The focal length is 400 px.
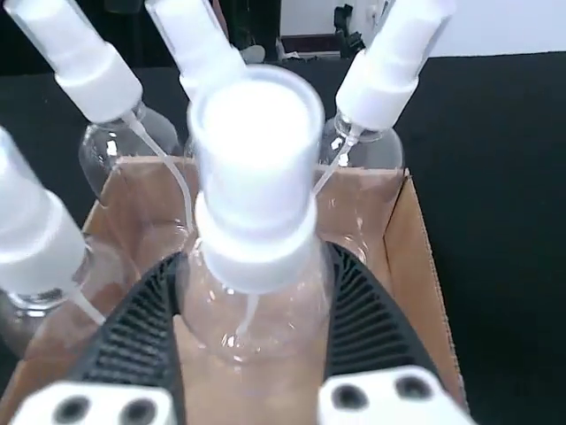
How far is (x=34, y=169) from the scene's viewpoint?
27.0 cm

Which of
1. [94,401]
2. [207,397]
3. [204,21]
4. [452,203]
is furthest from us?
[452,203]

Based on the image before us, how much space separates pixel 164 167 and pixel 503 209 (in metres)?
0.20

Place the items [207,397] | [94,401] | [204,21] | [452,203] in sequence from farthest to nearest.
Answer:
1. [452,203]
2. [207,397]
3. [204,21]
4. [94,401]

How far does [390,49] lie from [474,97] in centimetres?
22.2

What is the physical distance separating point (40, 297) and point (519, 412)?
0.646 feet

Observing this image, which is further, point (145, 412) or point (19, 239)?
point (19, 239)

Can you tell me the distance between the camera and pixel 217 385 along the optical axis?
0.19 meters

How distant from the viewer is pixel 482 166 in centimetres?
26.9

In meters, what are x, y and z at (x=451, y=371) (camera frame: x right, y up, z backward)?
(0.063, -0.059, -0.146)

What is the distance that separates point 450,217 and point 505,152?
7.4 cm

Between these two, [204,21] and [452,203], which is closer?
[204,21]

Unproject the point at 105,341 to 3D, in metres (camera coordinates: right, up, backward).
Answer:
(-0.040, -0.031, -0.093)

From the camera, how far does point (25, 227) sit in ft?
0.33

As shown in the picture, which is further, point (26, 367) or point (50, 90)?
point (50, 90)

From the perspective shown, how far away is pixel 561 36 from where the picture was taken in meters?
0.57

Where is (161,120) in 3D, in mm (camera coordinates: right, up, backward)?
(-50, 37, -172)

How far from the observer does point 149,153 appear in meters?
0.17

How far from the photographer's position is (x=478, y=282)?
8.58 inches

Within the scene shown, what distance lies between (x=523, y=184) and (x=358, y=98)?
6.93 inches

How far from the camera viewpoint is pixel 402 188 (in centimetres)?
21.1

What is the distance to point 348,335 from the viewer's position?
0.10 meters
